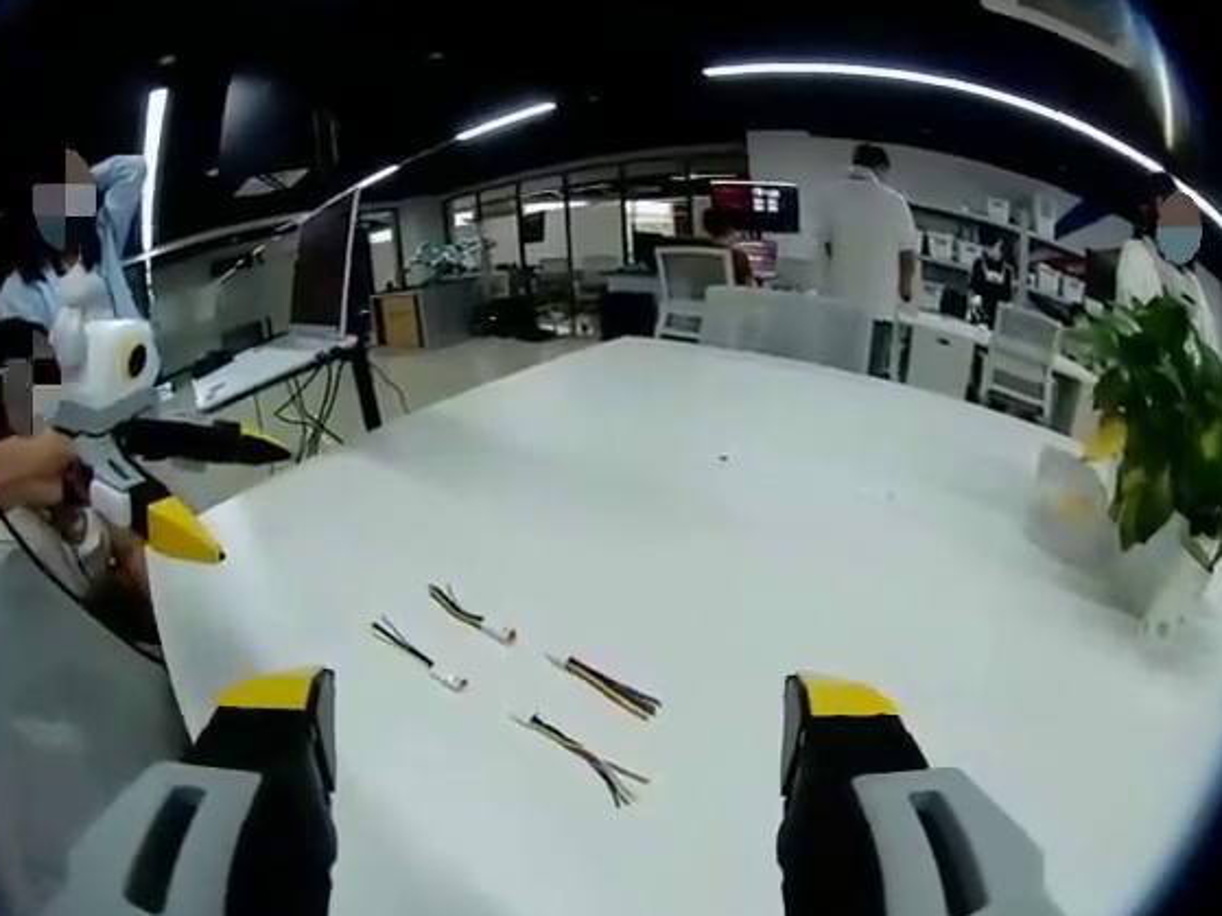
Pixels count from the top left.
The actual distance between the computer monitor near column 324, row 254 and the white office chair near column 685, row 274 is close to 220.4 centimetres.
